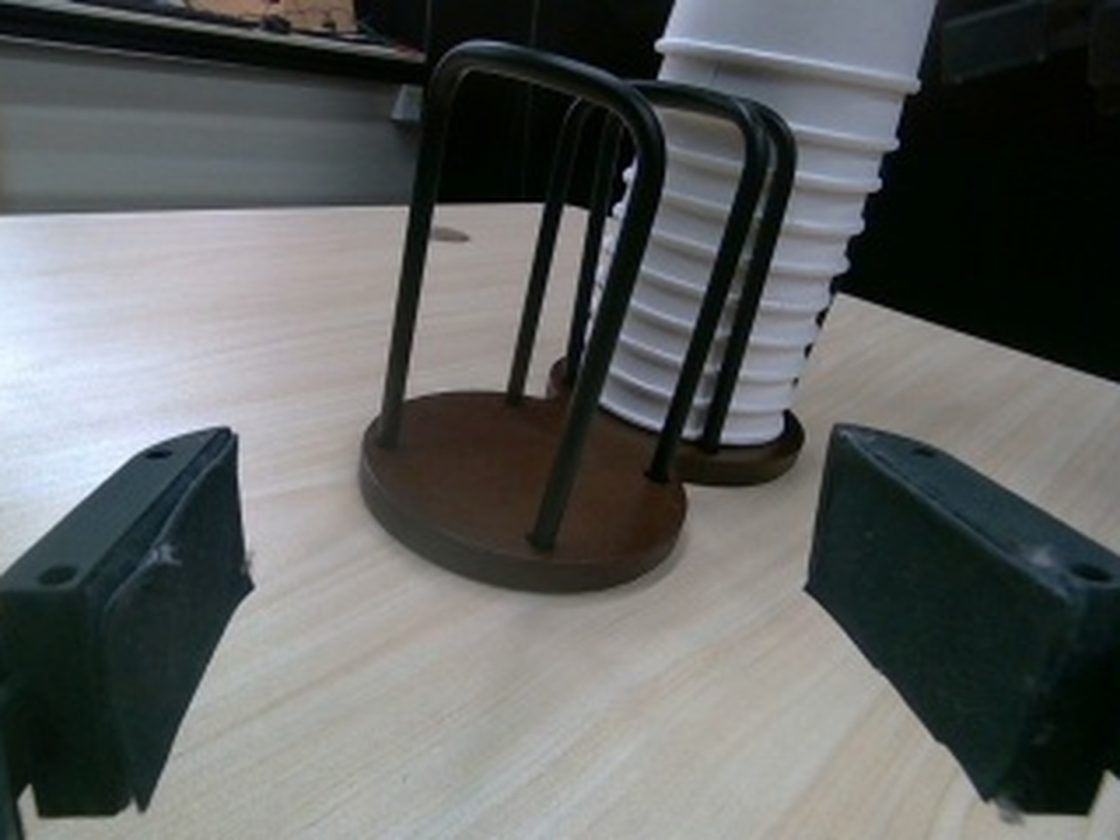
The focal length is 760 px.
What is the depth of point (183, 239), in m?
0.464
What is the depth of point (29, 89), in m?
1.279
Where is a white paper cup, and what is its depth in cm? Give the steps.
Pixel: (859, 33)
Edges: (666, 38), (925, 38)
Size in pixels = 925 - 666 = 259 px
Actual size ≈ 7.9 cm
Depth = focal length × actual size / size in pixels = 760 × 7.9 / 259 = 23.2 cm
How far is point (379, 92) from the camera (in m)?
1.758
